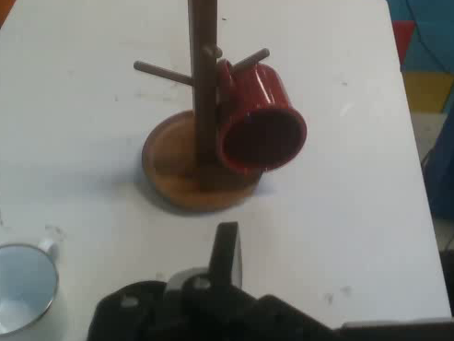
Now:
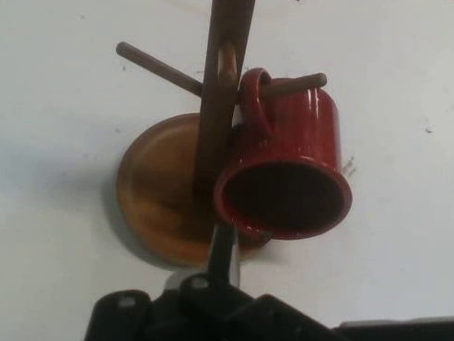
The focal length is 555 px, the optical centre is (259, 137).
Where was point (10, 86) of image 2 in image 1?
[40, 131]
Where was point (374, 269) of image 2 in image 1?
[334, 179]
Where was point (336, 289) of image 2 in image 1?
[313, 197]
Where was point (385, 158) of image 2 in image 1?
[321, 109]
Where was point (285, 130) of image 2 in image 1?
[251, 93]
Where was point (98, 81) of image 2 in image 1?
[102, 111]
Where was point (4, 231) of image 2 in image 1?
[76, 223]
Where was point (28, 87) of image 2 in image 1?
[52, 128]
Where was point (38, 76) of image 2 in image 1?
[57, 119]
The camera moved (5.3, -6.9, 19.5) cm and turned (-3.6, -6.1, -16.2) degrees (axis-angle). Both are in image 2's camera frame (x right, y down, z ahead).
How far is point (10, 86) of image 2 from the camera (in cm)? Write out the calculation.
In image 1: (40, 131)
Lens distortion: small
Without the rotation = (40, 131) rotated by (3.6, 6.1, 16.2) degrees = (119, 46)
Parallax in x = 119 - 10 = 109 px
Pixels from centre = 119 - 259 = -140 px
Depth = (focal length · move right - pixels from centre · move ahead) / parallax = (555 · 5.3 - (-140) · 19.5) / 109 = (2941.5 - (-2730)) / 109 = 5671.5 / 109 = 52.0 cm
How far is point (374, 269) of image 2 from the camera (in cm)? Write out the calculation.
In image 1: (334, 179)
Lens distortion: small
Without the rotation = (334, 179) rotated by (3.6, 6.1, 16.2) degrees = (384, 173)
Parallax in y = 173 - 269 = -96 px
Pixels from centre = 173 - 137 = 36 px
Depth = (focal length · move down - pixels from centre · move ahead) / parallax = (555 · (-6.9) - 36 · 19.5) / (-96) = (-3829.5 - 702) / (-96) = -4531.5 / (-96) = 47.2 cm
